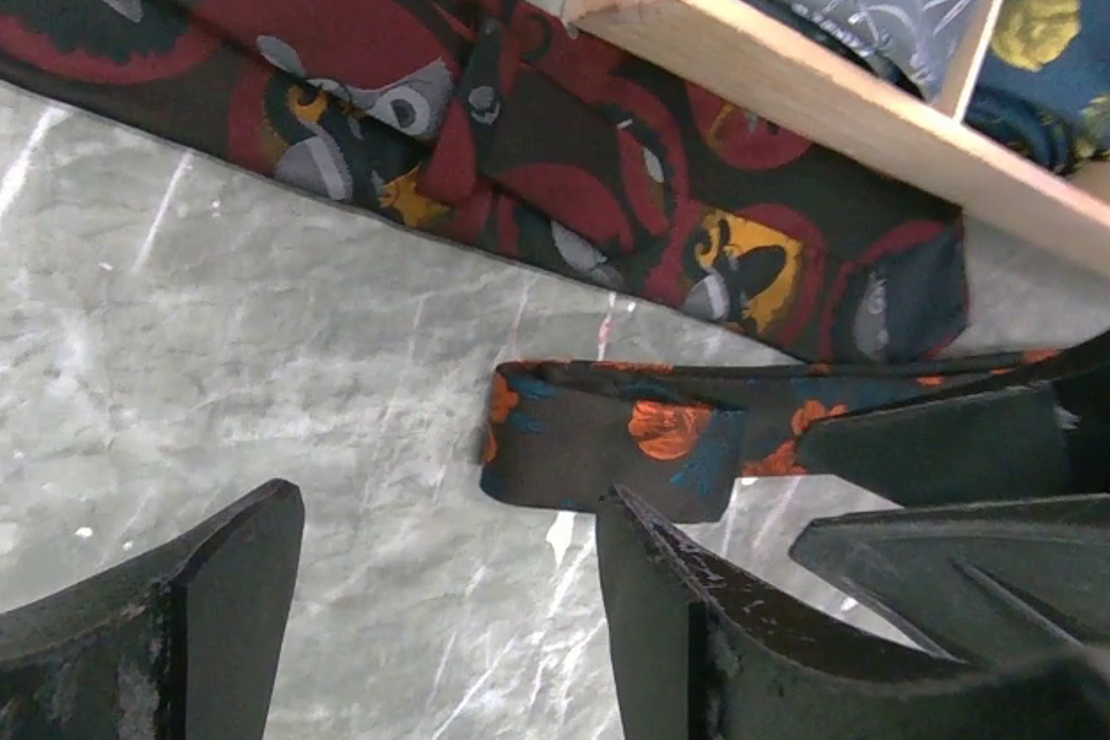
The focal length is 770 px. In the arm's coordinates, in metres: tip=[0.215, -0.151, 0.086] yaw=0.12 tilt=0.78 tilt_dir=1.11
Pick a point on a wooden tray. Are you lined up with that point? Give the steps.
Wooden tray: pixel (737, 55)
Spot straight below the gripper: (326, 406)
Error right in the image ≈ 0.101 m
Error up in the image ≈ 0.094 m
Image right, in the arm's axes = (cos(yaw), sin(yaw)) = (cos(0.12), sin(0.12)) = (0.993, 0.120)
Image up, in the arm's axes = (-sin(yaw), cos(yaw)) = (-0.120, 0.993)
Move = error right × image right + error up × image up = 0.101 × (0.993, 0.120) + 0.094 × (-0.120, 0.993) = (0.089, 0.105) m
New position = tip + move = (0.215, -0.151) + (0.089, 0.105) = (0.304, -0.046) m
Distance to move = √(0.089² + 0.105²) = 0.138 m
Lined up (within 0.02 m)? 0.138 ≥ 0.02, so no
